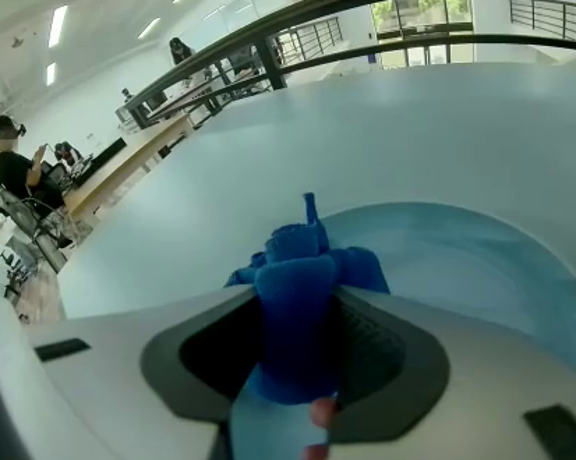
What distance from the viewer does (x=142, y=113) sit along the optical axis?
135.9 centimetres

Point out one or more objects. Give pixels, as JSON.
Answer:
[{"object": "blue cloth", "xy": [300, 258]}, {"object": "pale blue plate", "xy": [520, 279]}]

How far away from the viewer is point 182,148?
547 millimetres

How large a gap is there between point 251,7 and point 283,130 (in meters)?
5.85

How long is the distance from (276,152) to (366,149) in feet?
0.50

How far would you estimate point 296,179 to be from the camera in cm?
27.8

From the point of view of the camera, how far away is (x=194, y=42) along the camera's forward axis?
409.0 cm

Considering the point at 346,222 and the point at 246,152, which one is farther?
the point at 246,152

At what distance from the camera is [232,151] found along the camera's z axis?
16.12 inches

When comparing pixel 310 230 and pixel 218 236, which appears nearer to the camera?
pixel 310 230

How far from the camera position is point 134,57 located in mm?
3833

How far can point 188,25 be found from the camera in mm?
3701

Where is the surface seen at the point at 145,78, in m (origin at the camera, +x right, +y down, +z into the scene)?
(-4.326, -4.189, 4.404)

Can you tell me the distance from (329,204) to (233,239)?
0.393 ft

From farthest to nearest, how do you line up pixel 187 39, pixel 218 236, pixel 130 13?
pixel 187 39
pixel 130 13
pixel 218 236

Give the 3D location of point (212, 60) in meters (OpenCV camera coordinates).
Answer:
(-0.397, -0.831, 0.797)

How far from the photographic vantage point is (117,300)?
0.818ft

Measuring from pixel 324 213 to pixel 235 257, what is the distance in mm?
108
